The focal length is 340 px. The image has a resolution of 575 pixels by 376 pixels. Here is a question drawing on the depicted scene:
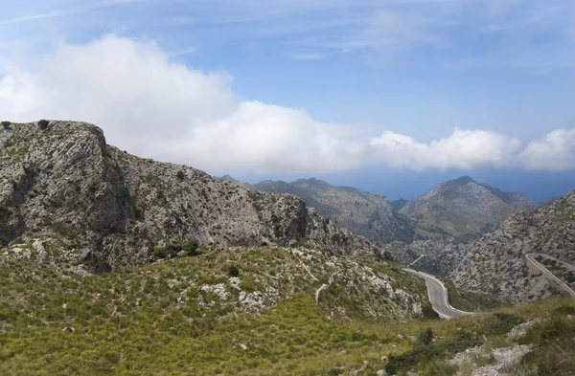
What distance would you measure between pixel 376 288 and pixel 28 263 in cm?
5354

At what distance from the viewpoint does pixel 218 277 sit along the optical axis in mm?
44750

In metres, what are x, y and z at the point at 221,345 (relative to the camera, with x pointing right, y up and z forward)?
(-5.88, -14.17, 30.88)

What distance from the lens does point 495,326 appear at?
981 inches

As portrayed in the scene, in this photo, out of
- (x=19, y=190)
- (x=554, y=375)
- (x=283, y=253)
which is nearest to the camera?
(x=554, y=375)

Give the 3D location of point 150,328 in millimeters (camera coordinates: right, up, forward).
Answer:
(-13550, -13978, 34188)

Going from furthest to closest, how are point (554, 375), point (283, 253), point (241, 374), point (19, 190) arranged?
point (19, 190)
point (283, 253)
point (241, 374)
point (554, 375)

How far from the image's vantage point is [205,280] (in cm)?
4384

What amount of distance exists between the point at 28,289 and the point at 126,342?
17668 mm

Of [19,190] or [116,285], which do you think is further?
[19,190]

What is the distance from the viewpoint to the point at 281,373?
24.2 meters

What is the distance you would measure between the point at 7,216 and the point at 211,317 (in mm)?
55793

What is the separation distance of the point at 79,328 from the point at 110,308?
4883 mm

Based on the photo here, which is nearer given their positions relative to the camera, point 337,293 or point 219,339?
point 219,339

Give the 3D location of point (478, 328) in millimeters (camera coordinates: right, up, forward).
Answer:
(14687, -10822, 26469)

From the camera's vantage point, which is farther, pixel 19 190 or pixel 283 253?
pixel 19 190

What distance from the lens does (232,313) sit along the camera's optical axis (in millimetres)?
38469

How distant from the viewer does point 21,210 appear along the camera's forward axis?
70.2 meters

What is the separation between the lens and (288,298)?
140 feet

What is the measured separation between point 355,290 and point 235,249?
22.4 m

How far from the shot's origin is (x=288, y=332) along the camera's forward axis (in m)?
33.4

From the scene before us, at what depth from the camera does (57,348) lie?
94.8 feet

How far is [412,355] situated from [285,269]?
1166 inches
